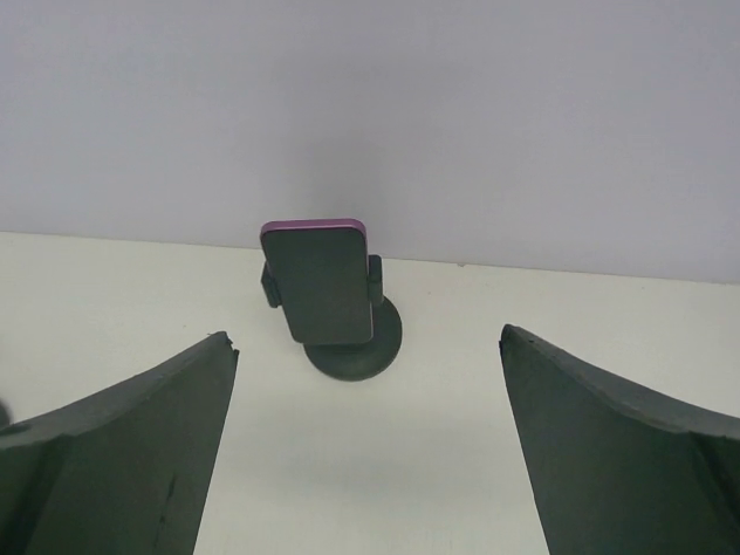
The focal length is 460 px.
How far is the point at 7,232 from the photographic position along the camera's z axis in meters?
0.614

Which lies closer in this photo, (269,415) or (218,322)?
(269,415)

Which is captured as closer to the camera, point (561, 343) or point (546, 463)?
point (546, 463)

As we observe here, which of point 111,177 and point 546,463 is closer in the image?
point 546,463

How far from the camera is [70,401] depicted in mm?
490

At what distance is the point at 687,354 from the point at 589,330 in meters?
0.106

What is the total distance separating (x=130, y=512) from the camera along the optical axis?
0.274ft

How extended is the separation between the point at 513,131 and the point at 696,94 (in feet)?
0.434

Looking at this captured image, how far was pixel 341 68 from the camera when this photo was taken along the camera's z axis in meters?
0.356

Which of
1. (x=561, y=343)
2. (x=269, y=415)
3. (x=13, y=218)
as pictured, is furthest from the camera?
(x=13, y=218)

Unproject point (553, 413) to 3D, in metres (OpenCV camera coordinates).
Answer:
(0.043, 0.032, 0.107)

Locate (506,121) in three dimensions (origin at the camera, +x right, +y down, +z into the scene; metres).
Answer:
(0.114, -0.130, 0.380)

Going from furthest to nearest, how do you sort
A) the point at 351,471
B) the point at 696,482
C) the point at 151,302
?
1. the point at 151,302
2. the point at 351,471
3. the point at 696,482

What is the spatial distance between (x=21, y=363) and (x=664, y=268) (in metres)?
0.748

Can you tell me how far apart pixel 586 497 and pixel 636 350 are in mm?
481

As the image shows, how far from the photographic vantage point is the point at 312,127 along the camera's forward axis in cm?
40.9

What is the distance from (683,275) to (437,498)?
1.274ft

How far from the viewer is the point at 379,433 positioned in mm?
462

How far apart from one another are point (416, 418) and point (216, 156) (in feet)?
1.092

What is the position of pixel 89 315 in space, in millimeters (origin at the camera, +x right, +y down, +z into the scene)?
(-336, 46, 543)

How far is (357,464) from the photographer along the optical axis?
0.448 meters

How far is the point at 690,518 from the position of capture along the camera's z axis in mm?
63

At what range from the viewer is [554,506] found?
107mm
